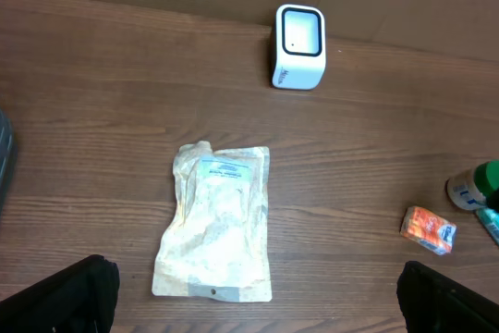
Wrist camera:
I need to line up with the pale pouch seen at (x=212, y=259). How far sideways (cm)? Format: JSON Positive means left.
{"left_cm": 6}
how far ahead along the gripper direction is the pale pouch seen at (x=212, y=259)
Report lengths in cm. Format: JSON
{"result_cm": 23}
